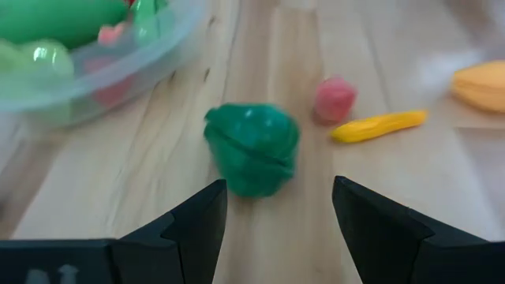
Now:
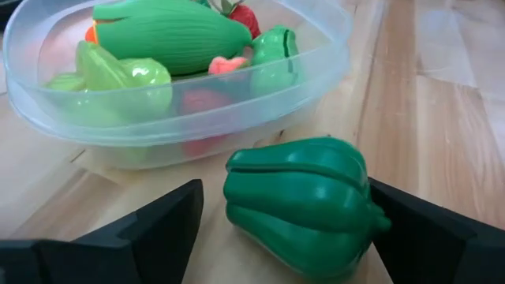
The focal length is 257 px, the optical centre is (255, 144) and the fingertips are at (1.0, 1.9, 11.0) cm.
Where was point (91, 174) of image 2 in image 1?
[32, 143]
